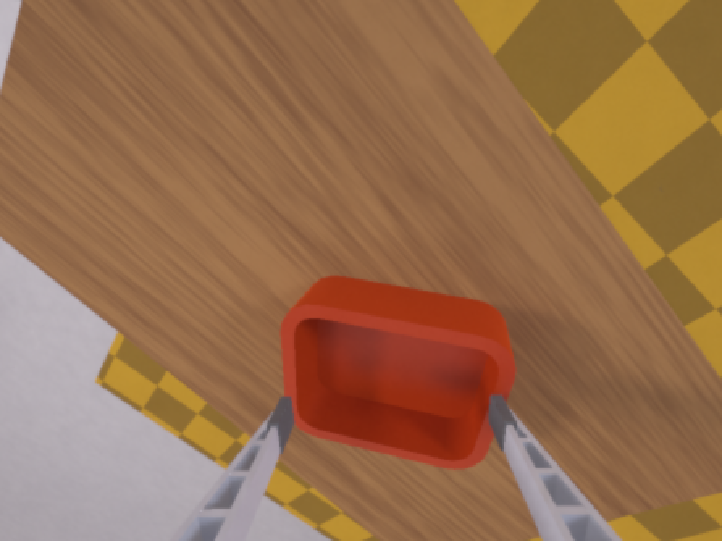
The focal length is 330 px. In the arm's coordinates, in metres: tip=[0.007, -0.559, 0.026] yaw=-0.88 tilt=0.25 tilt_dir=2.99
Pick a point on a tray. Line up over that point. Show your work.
Tray: pixel (396, 372)
Going straight down, the gripper lands at: (404, 355)
Offset right in the image ≈ -0.004 m
Offset up in the image ≈ -0.013 m
Image right, in the arm's axes = (cos(yaw), sin(yaw)) = (cos(-0.88), sin(-0.88)) = (0.637, -0.771)
Image up, in the arm's axes = (-sin(yaw), cos(yaw)) = (0.771, 0.637)
Move = offset right * image right + offset up * image up = -0.004 * (0.637, -0.771) + (-0.013) * (0.771, 0.637) = (-0.013, -0.005) m
Goal = tip + move = (0.007, -0.559) + (-0.013, -0.005) = (-0.006, -0.564) m
Length of the move = sqrt((-0.013)^2 + (-0.005)^2) = 0.014 m
Lined up to begin with (within 0.02 m)? 0.014 < 0.02, so yes
